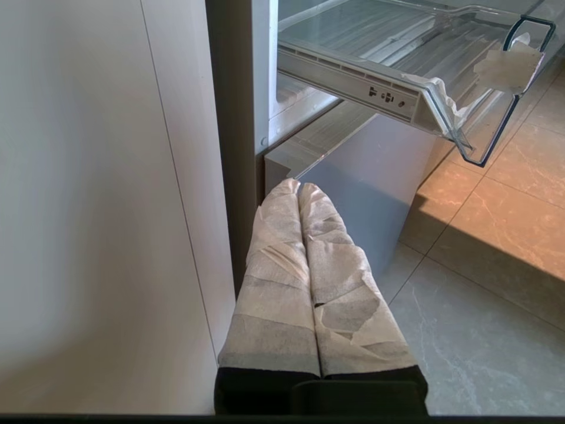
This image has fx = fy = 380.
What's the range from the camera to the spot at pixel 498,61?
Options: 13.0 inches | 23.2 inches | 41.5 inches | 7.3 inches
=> 13.0 inches
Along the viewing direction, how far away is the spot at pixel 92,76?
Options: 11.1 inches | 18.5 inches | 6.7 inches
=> 11.1 inches
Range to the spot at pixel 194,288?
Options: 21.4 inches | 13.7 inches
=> 21.4 inches
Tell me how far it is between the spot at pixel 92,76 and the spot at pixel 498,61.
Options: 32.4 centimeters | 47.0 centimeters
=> 32.4 centimeters
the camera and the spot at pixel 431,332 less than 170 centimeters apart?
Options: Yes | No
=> Yes
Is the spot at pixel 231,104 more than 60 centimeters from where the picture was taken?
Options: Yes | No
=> No
